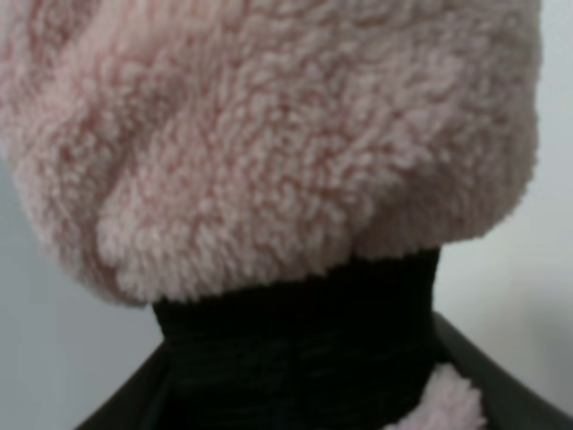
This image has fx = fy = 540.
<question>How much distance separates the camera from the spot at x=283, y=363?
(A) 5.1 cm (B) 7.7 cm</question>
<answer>B</answer>
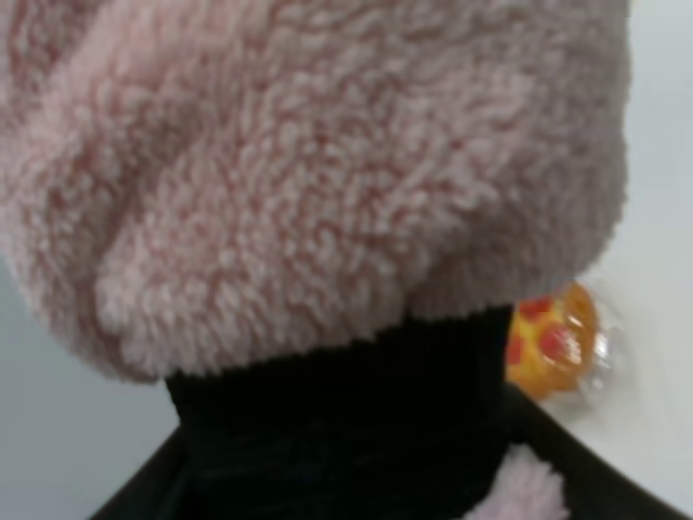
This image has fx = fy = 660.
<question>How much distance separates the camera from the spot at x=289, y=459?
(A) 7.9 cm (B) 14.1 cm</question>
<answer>A</answer>
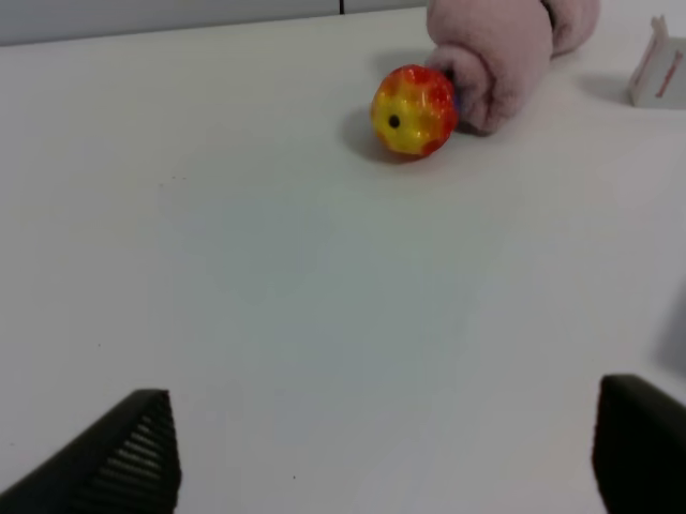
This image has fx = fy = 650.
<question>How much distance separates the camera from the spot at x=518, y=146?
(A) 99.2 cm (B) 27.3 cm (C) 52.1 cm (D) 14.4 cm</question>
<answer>C</answer>
